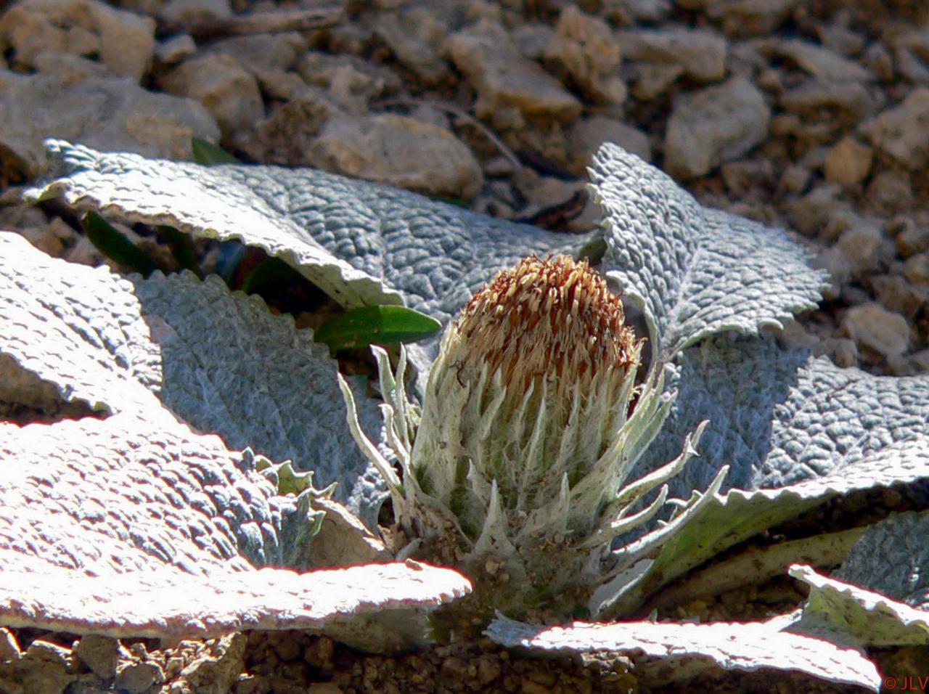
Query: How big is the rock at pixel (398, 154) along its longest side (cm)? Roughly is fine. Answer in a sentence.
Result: The longest visible dimension of the rock at pixel (398, 154) is 4 centimetres.
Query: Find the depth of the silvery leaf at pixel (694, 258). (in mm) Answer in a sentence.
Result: Measured from the camera, the silvery leaf at pixel (694, 258) is 393 millimetres away.
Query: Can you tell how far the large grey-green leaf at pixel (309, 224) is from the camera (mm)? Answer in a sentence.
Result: Measured from the camera, the large grey-green leaf at pixel (309, 224) is 379 millimetres away.
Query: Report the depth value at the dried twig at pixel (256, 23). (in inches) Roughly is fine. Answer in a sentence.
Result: The dried twig at pixel (256, 23) is at a depth of 19 inches.
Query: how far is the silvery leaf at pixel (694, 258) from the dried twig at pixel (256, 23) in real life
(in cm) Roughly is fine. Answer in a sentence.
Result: The distance of the dried twig at pixel (256, 23) from the silvery leaf at pixel (694, 258) is about 15 centimetres.
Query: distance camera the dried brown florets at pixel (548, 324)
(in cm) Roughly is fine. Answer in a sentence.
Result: Relative to the camera, the dried brown florets at pixel (548, 324) sits at a depth of 30 centimetres.
